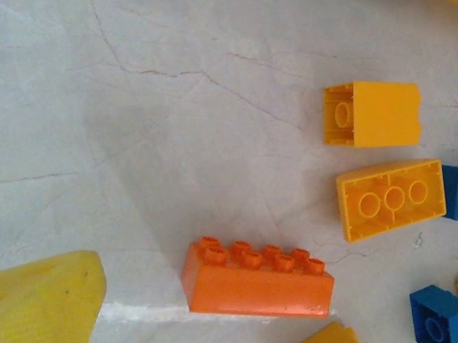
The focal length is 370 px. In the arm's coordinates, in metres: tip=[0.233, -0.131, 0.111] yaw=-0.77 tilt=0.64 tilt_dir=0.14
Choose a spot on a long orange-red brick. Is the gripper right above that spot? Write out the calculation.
Long orange-red brick: at (258, 280)
Spot straight below the gripper: (206, 209)
Gap right in the picture ≈ 0.015 m
Gap up in the picture ≈ -0.027 m
Picture right, in the arm's axes = (cos(yaw), sin(yaw)) = (cos(-0.77), sin(-0.77)) = (0.718, -0.696)
Picture up, in the arm's axes = (-sin(yaw), cos(yaw)) = (0.696, 0.718)
Move = gap right × picture right + gap up × picture up = 0.015 × (0.718, -0.696) + (-0.027) × (0.696, 0.718) = (-0.008, -0.030) m
New position = tip + move = (0.233, -0.131) + (-0.008, -0.030) = (0.225, -0.161) m
Length of the move = √((-0.008)² + (-0.030)²) = 0.031 m
Lined up (within 0.02 m)? 0.031 ≥ 0.02, so no
